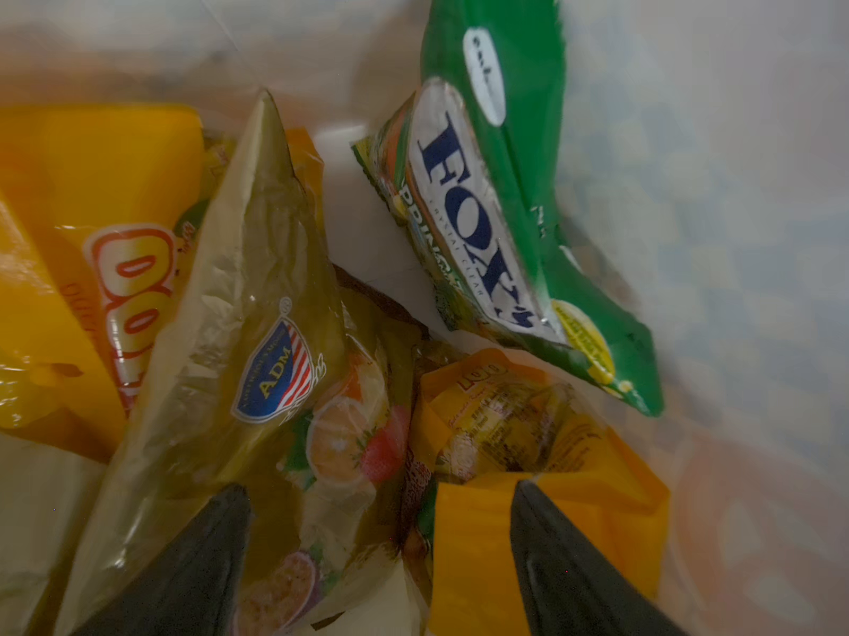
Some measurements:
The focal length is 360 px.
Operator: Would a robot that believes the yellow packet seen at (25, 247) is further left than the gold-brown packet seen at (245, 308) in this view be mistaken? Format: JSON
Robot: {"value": "no"}
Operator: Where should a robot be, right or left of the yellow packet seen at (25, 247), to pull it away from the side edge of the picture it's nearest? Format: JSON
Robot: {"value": "right"}
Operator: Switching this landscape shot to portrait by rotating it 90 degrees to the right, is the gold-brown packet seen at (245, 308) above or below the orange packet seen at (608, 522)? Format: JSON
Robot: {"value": "above"}
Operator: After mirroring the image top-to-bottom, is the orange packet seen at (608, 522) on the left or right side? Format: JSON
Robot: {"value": "right"}
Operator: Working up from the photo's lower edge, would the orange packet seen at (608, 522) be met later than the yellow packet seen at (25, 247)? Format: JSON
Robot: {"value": "no"}
